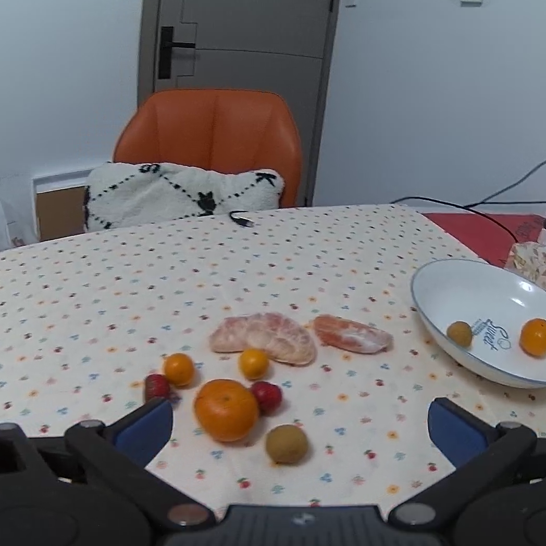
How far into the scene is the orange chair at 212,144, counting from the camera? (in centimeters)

about 91.8 centimeters

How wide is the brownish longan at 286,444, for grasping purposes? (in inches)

about 1.1 inches

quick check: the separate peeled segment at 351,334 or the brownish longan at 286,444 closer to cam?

the brownish longan

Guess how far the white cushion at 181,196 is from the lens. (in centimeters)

about 81.9 centimeters

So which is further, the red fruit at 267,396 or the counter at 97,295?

the counter

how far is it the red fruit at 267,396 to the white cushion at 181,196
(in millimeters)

about 684 millimeters

